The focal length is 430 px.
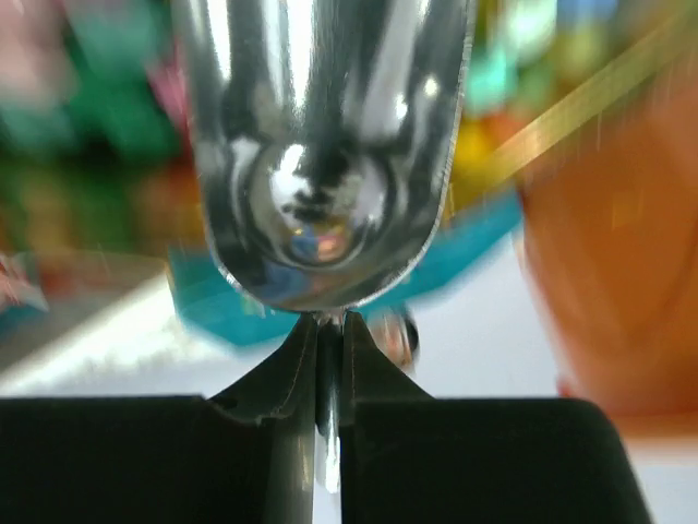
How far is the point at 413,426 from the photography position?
0.107 feet

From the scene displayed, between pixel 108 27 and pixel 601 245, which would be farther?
pixel 601 245

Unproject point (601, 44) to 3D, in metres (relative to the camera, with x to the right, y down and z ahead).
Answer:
(0.081, -0.072, 0.138)

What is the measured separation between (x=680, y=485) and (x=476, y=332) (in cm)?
28.1

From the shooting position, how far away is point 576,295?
206 mm

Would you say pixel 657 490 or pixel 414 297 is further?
pixel 657 490

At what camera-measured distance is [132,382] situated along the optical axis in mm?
650

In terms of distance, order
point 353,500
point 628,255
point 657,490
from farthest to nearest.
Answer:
point 657,490
point 628,255
point 353,500

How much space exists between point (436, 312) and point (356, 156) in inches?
23.49

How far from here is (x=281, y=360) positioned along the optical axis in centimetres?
9.9

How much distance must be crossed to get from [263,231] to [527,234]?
0.182 metres

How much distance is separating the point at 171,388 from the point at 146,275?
1.904 feet

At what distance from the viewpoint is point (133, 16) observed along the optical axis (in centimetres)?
9.4

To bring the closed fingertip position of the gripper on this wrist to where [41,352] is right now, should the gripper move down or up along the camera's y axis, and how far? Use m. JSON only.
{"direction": "down", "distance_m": 0.025}

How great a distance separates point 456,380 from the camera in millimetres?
647

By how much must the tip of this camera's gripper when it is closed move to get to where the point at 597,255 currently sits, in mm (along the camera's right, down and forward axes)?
(117, -23, 44)

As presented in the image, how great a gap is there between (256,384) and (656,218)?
6.96 inches

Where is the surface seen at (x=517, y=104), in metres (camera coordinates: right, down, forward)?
(0.060, -0.058, 0.155)

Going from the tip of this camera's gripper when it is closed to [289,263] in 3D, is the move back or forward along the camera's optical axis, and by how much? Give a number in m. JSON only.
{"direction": "back", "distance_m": 0.042}

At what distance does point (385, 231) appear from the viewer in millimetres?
112

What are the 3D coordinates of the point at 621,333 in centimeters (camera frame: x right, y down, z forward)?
(11.7, 3.0, 18.4)

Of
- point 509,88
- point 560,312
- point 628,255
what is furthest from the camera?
point 560,312

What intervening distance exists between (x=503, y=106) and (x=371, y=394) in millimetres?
125

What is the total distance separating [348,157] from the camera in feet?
0.330

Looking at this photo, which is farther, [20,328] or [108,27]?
[20,328]

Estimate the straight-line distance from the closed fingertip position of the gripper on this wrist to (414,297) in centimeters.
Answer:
24.4

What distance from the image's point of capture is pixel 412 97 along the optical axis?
94 mm
